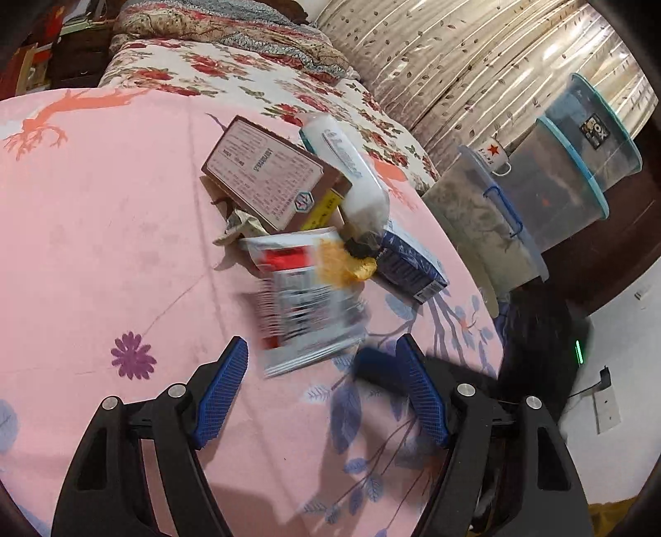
How much distance lies between the flowered quilt at <231, 78> and the surface at <208, 479>, point to point in metres?
The flowered quilt at <231, 78> and the surface at <208, 479> are 0.858 meters apart.
Where along the depth axis is the mug at <493, 155>, counting from the camera in metres?
The mug at <493, 155> lies at roughly 0.537 meters from the camera.
depth of the flowered quilt at <231, 78>
Measure in metres.
The range from the camera to the flowered quilt at <231, 78> is 0.543 meters.
Distance of the surface at <208, 479> from the lens in metres?
The range from the camera to the surface at <208, 479> is 0.089 meters.
How far off is the dark blue box at <408, 264> from whoever took this picture in metres?
Seen from the camera, the dark blue box at <408, 264> lies at a depth of 0.241 meters.
What distance is the brown carton at <264, 179> from the camera at in metres?
The distance from the camera to the brown carton at <264, 179> is 0.156 meters.
What distance is the surface at <464, 282> from the camera at in metres?
The image puts the surface at <464, 282> at a depth of 0.435 meters.
